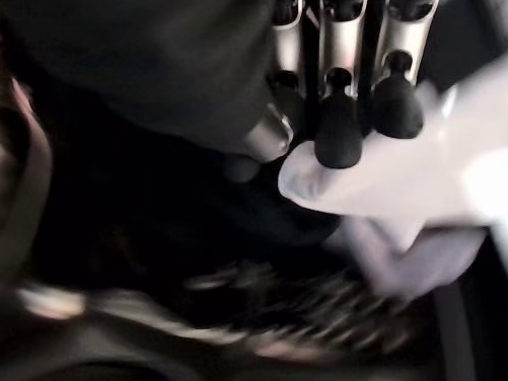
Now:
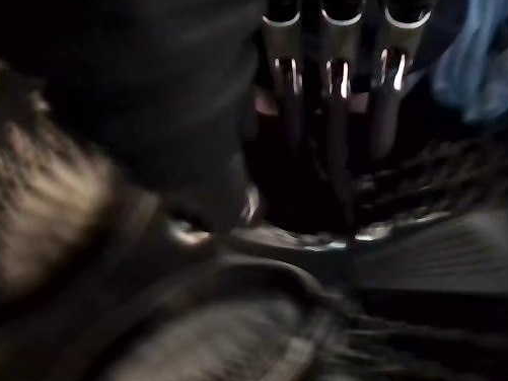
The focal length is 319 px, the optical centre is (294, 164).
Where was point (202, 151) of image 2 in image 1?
on the gripper
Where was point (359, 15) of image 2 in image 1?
on the gripper
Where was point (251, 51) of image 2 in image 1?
on the gripper
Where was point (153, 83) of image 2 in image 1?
on the gripper
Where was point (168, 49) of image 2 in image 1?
on the gripper
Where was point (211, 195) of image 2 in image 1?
on the gripper
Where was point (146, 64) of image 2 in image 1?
on the gripper
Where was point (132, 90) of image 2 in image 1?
on the gripper
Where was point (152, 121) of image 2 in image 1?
on the gripper
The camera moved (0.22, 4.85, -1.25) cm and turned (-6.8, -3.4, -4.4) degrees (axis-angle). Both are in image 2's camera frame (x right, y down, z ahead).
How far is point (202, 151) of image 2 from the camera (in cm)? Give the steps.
Match in image 1: it moves with the camera, so can't triangulate
Depth ≈ 8.9 cm
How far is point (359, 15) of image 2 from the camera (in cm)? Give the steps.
Match in image 1: it moves with the camera, so can't triangulate
Depth ≈ 9.4 cm
